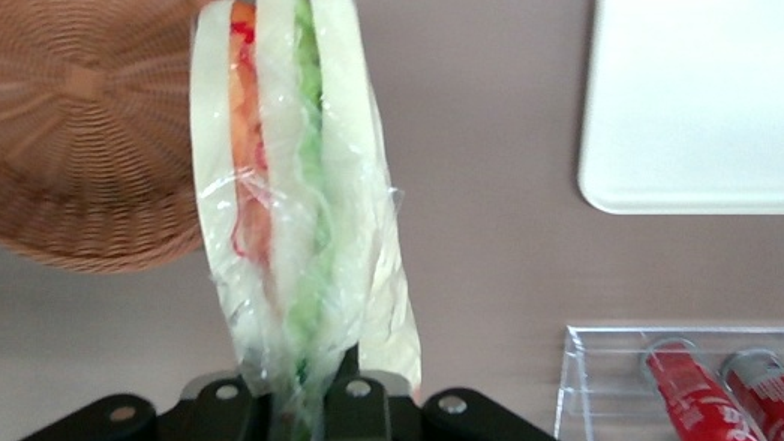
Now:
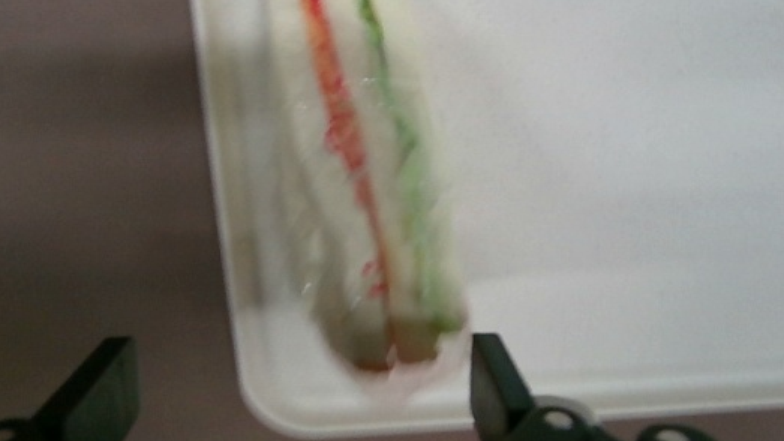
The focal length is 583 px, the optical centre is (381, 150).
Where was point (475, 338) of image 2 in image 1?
on the gripper
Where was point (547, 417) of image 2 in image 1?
on the gripper
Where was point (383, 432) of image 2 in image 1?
[649, 221]
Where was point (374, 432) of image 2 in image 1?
[644, 220]
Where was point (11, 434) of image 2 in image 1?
on the gripper
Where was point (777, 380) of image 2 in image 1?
out of view
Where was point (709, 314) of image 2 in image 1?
out of view
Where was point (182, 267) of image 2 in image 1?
[553, 110]
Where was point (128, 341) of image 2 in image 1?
on the gripper
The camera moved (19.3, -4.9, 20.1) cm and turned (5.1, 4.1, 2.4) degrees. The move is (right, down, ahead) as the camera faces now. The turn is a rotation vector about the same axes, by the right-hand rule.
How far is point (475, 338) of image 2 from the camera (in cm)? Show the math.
Same point in image 1: it moves with the camera, so can't triangulate
Depth by eye: about 14.2 cm
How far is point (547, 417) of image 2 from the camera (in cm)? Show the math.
Same point in image 1: it moves with the camera, so can't triangulate
Depth by eye: about 10.7 cm
